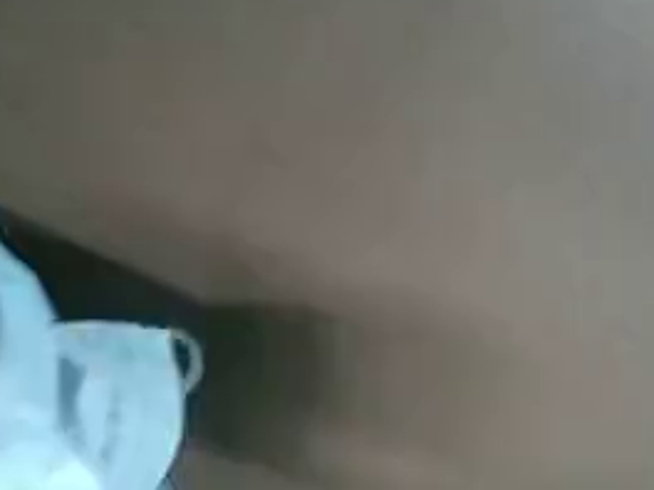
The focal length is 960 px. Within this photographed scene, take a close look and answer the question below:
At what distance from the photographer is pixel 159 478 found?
17.1 centimetres

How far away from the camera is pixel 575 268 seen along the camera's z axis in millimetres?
199

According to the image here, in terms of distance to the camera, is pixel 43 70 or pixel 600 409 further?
pixel 600 409

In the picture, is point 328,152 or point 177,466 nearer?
point 328,152

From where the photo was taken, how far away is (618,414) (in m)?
0.213

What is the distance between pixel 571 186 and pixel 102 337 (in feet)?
0.308

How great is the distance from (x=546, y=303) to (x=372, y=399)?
0.044 m

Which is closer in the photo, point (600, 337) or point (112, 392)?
point (112, 392)

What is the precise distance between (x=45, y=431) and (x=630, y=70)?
13.6cm

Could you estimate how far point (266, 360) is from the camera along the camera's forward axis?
216 mm

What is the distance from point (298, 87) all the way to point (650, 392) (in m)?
0.098

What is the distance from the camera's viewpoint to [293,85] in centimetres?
18.9

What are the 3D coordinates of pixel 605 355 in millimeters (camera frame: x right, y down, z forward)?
(58, 24, 207)

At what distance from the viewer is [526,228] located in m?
0.197

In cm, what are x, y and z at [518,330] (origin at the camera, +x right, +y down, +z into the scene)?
(4.0, 1.8, 20.7)

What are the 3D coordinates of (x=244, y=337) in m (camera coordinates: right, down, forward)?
(-0.019, 0.021, 0.214)

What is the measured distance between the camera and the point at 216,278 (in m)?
0.208

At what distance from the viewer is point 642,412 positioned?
0.696ft

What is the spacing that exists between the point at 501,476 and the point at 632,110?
3.46 inches

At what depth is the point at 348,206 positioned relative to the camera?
198 mm

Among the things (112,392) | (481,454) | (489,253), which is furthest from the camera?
(481,454)

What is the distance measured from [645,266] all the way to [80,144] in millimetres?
116

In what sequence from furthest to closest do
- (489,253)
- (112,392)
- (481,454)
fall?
(481,454), (489,253), (112,392)
